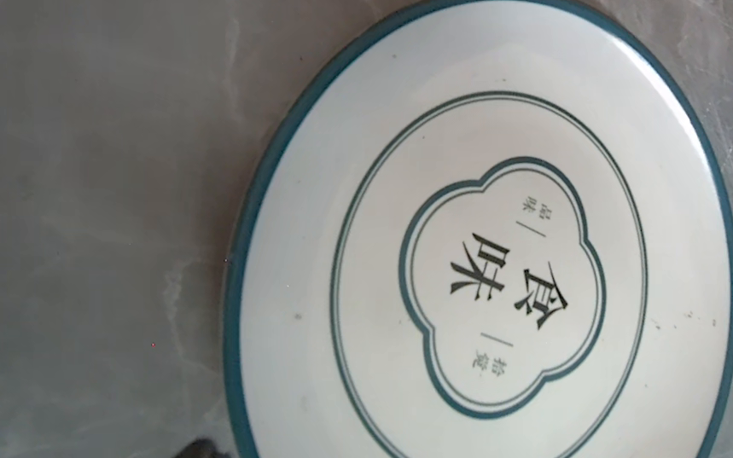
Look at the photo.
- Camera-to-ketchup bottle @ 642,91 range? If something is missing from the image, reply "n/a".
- n/a
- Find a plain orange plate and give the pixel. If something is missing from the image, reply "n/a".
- n/a
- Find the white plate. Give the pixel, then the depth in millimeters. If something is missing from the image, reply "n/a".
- 488,305, 185 mm
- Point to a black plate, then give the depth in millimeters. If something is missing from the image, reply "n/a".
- n/a
